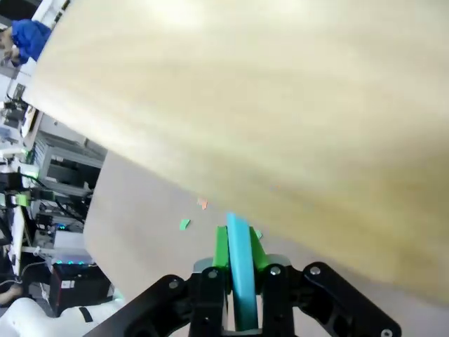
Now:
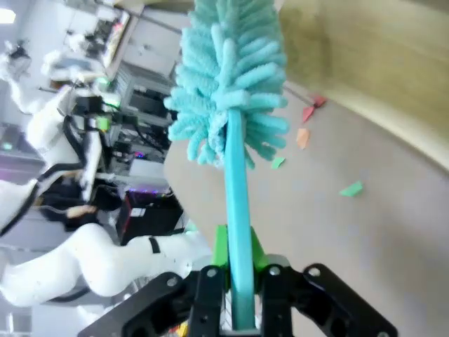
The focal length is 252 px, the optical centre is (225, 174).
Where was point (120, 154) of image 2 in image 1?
[42, 227]
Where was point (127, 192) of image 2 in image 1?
[54, 265]
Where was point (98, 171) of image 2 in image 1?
[24, 245]
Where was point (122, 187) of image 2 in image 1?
[49, 260]
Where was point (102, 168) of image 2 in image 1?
[27, 242]
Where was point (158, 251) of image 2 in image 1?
[91, 320]
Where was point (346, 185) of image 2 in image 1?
hidden
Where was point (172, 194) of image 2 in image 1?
[96, 264]
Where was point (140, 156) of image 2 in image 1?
[62, 227]
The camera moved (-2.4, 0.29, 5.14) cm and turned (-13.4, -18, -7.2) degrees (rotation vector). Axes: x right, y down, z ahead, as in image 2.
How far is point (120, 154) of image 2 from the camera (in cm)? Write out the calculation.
Match in image 1: (42, 227)
Lens distortion: too large to triangulate
Estimated depth ≈ 223.9 cm
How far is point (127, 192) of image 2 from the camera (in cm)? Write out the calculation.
Match in image 1: (54, 265)
Lens distortion: too large to triangulate
Estimated depth ≈ 208.5 cm
